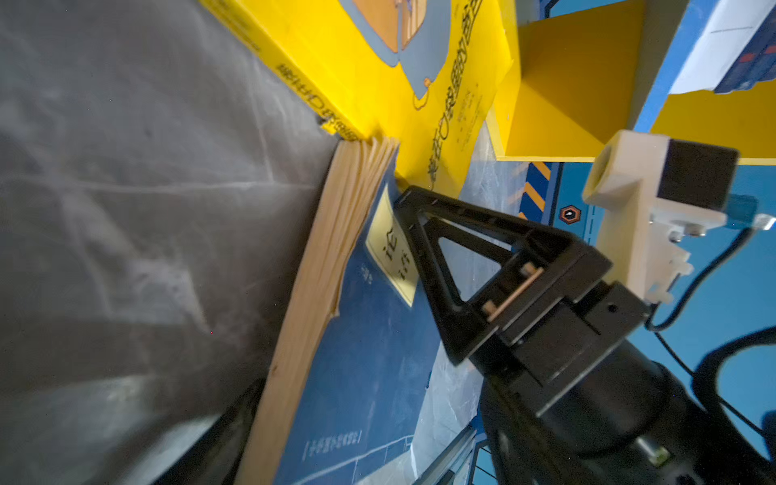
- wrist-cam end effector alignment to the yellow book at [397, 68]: Right by 1.1 cm; up by 9.7 cm.
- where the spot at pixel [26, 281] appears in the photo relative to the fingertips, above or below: Above.
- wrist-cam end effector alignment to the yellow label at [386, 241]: Right by 0.5 cm; up by 2.6 cm.
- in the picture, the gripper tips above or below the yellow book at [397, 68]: Below.
